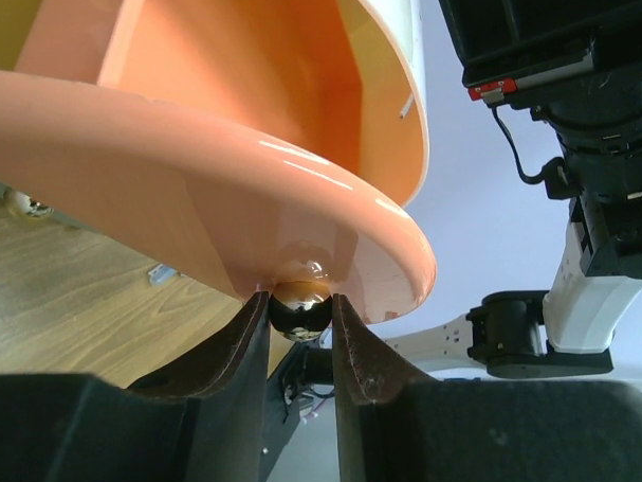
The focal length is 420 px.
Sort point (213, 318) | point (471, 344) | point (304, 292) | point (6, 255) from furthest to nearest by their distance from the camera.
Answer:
1. point (471, 344)
2. point (213, 318)
3. point (6, 255)
4. point (304, 292)

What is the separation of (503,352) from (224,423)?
1.518ft

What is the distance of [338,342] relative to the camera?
9.8 centimetres

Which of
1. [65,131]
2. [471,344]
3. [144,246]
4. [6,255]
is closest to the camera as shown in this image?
[65,131]

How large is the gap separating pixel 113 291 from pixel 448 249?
2.379 feet

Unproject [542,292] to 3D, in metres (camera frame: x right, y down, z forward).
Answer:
(0.259, 0.061, 0.483)

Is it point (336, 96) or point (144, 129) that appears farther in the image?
point (336, 96)

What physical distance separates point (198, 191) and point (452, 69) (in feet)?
2.805

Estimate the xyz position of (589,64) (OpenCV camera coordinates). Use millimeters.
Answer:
(107, -70, 164)

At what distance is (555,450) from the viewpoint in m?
0.030

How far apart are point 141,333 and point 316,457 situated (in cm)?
55.9

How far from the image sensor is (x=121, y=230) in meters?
0.101

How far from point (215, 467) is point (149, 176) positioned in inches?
2.02

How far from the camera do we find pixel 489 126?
0.822 meters

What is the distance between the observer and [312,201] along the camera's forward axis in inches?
3.32

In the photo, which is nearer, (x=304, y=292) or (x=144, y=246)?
(x=144, y=246)

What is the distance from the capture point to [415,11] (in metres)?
0.149

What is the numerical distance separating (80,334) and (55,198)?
25.3 centimetres

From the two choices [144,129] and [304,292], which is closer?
[144,129]

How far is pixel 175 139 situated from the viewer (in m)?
0.068

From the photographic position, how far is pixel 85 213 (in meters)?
0.095

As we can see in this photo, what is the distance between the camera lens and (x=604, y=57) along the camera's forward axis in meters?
0.166

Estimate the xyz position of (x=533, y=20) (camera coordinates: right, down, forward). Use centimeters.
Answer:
(8.6, -8.9, 16.8)
